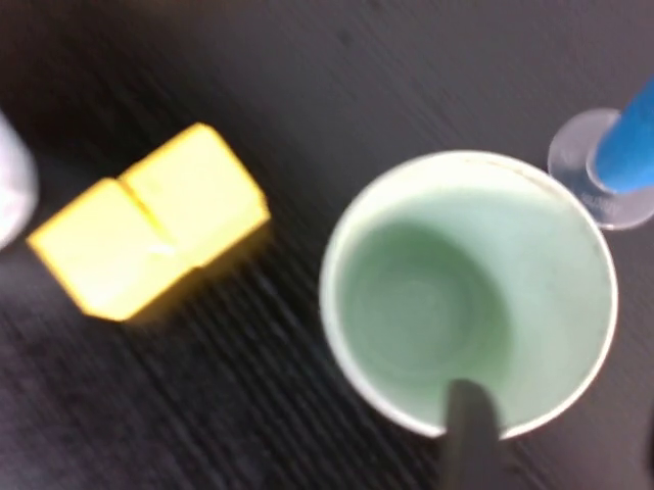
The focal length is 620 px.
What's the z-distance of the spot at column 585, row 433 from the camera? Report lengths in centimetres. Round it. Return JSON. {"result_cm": 26}
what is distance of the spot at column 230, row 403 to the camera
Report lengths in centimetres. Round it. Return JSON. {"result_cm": 26}
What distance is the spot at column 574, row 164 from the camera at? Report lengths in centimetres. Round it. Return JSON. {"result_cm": 28}
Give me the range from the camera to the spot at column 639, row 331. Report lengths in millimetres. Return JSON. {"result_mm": 273}
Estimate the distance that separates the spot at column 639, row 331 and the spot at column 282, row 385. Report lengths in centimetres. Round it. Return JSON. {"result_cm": 16}
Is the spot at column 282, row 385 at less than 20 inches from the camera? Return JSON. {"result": true}
